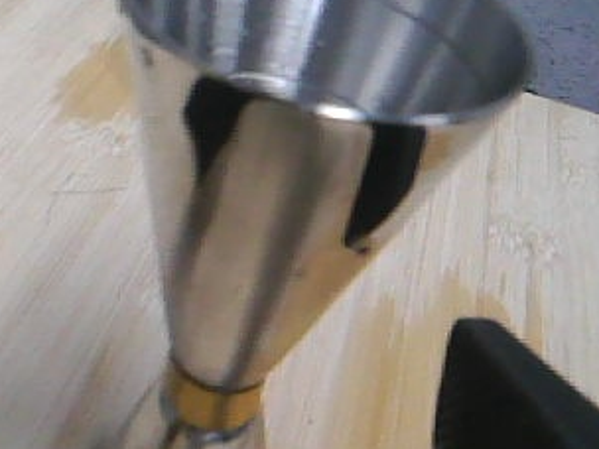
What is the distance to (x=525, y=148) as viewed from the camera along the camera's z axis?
31.6 cm

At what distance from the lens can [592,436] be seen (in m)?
0.093

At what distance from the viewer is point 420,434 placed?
0.709 feet

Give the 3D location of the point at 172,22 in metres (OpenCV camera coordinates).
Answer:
(-0.015, -0.024, 0.115)

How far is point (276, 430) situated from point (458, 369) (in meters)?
0.100

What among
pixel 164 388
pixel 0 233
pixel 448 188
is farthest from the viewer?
pixel 448 188

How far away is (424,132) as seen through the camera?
0.093 m

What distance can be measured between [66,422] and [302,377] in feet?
0.174

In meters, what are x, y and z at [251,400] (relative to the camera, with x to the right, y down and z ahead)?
(-0.007, 0.025, 0.144)

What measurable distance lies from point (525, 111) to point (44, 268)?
181mm

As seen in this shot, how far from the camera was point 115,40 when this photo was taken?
30.4 cm

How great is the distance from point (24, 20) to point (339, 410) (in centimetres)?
16.4

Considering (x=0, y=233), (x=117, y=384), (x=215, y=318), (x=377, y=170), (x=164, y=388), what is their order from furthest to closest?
(x=0, y=233) → (x=117, y=384) → (x=164, y=388) → (x=215, y=318) → (x=377, y=170)

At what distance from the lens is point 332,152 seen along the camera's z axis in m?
0.094

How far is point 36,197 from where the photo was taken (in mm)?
240

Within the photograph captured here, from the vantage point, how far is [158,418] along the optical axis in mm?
150

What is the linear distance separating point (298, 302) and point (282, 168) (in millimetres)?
27

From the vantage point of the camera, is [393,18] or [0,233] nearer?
[393,18]

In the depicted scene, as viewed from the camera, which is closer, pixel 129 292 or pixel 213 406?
pixel 213 406

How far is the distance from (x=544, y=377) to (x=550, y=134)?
234mm

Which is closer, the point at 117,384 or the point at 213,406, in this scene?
the point at 213,406

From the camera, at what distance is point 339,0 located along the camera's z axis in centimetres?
12.5

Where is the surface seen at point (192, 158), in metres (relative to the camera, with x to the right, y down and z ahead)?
(-0.011, -0.007, 0.103)
